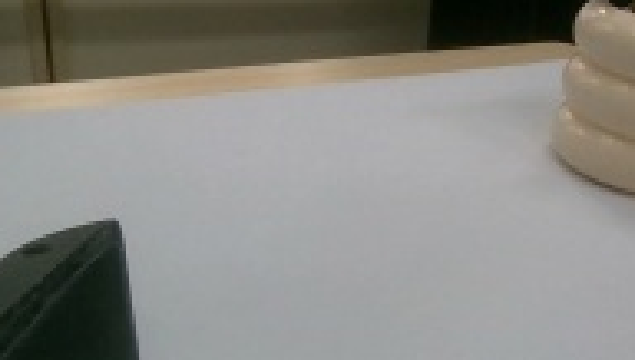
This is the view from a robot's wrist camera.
How much distance separates the camera from the spot at pixel (577,298)?
Somewhere near 30.5 cm.
How much distance separates the camera from the spot at pixel (444,196)?
Somewhere near 38.3 cm.
How much distance separates the camera from the spot at pixel (262,31)?
Somewhere near 175.6 cm.
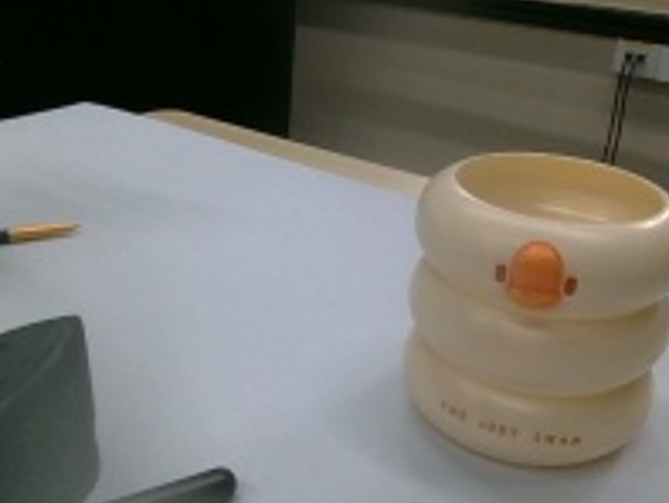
How much distance separates the camera from the spot at pixel (140,487)?
Somewhere near 26.3 cm.
How much distance separates the camera from the spot at pixel (538,263)?
Somewhere near 23.4 cm.
How much distance separates the camera from the spot at pixel (157,151)?
Somewhere near 61.3 cm.
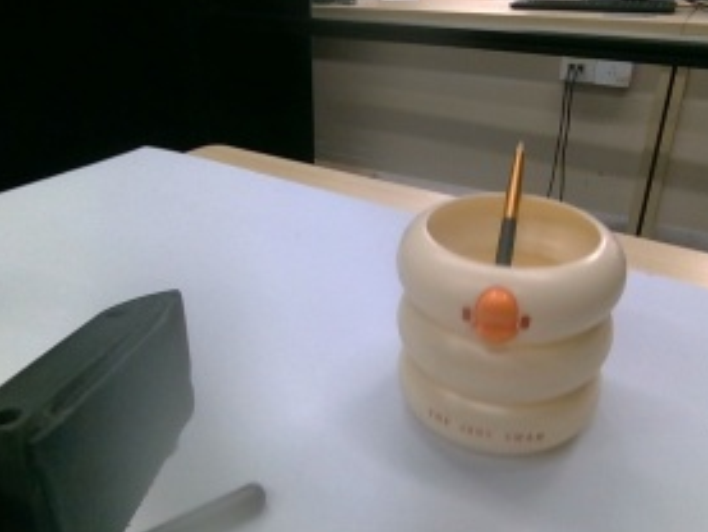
How much distance separates the camera from the spot at pixel (645,318)?
Somewhere near 34.4 cm.
How much distance separates the camera from the spot at pixel (607,474)?
Somewhere near 24.2 cm.
How much distance separates the camera from the spot at pixel (295,341)?
Somewhere near 34.6 cm.
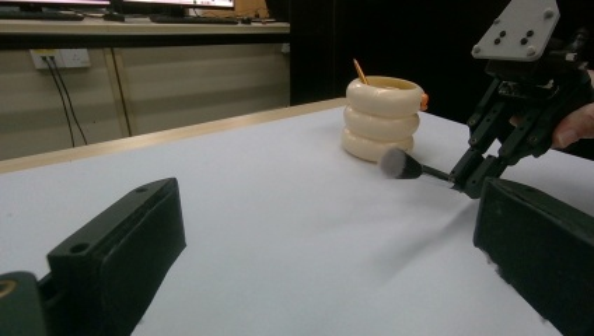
How much distance separates the camera from the spot at pixel (252,88)?
Somewhere near 181.1 cm.
How much distance separates the camera from the spot at pixel (153,87)?
Somewhere near 142.5 cm.
How much distance separates the camera from the spot at pixel (370,209)?
Somewhere near 31.7 cm.
